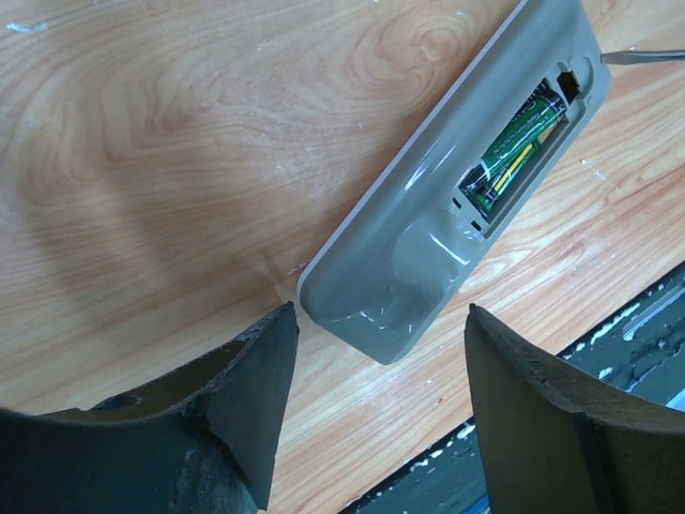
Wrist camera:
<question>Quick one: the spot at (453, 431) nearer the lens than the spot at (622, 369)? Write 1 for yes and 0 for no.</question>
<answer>1</answer>
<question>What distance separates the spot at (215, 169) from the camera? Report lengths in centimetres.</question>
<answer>About 13cm from the camera.</answer>
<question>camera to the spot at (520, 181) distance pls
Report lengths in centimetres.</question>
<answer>Around 15cm.</answer>
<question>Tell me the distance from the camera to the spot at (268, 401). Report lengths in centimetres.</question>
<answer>11cm or so.</answer>
